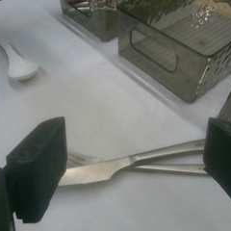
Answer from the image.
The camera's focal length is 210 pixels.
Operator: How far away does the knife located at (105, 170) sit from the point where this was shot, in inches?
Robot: Approx. 8.1 in
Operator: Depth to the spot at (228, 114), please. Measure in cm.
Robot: Approx. 23.4 cm
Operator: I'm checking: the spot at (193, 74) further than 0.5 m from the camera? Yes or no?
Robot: No
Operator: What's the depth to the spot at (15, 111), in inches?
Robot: Approx. 10.9 in
